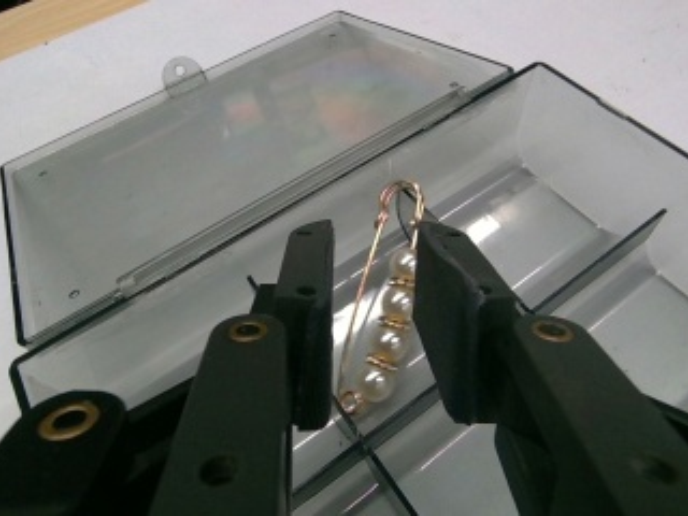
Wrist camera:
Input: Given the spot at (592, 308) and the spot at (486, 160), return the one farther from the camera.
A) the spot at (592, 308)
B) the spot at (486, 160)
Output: B
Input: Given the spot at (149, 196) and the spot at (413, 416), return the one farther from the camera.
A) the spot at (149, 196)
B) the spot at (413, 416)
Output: A
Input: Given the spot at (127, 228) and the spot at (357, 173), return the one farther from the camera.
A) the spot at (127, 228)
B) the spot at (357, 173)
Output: A
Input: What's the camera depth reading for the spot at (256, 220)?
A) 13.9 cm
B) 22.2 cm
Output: A
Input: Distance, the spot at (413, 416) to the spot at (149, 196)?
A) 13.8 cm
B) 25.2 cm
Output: A
